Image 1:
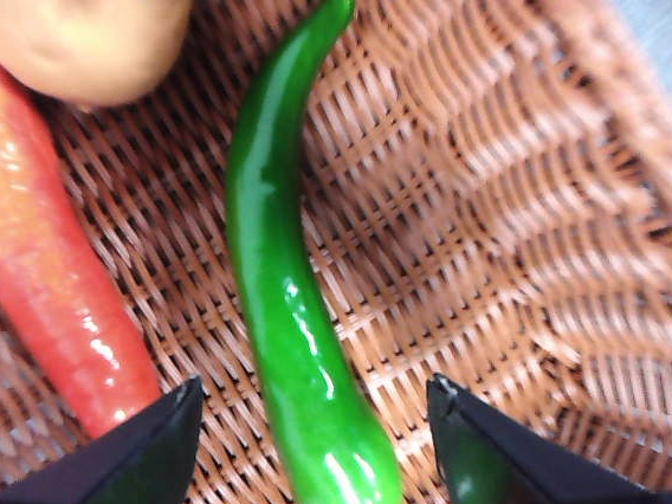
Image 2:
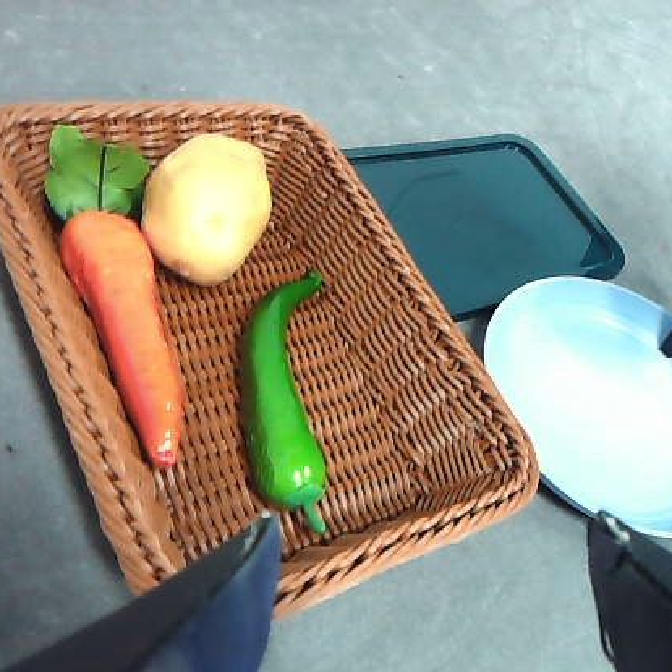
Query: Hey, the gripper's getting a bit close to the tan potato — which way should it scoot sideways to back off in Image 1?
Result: Right
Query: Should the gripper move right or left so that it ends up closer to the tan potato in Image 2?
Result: Left
